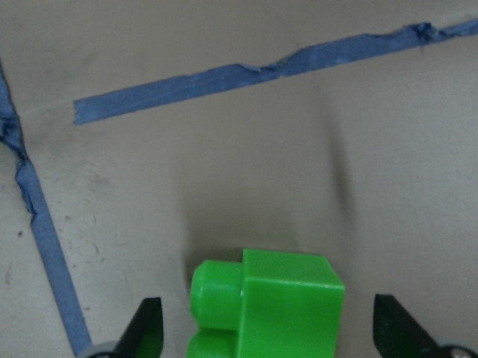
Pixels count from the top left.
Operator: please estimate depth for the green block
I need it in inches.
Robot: 5.1 in.
